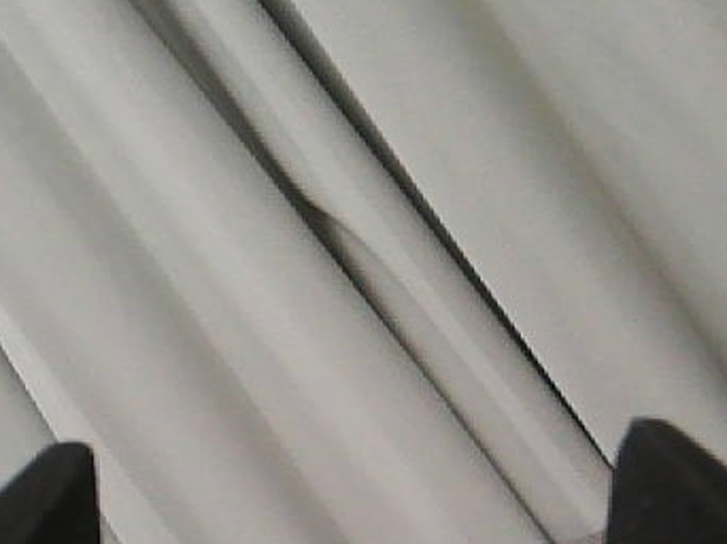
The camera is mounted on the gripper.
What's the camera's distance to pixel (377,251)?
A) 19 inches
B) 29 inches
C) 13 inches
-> B)
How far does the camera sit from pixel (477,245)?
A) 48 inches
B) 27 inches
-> B)
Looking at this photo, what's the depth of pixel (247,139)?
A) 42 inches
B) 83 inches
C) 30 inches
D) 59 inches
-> C)
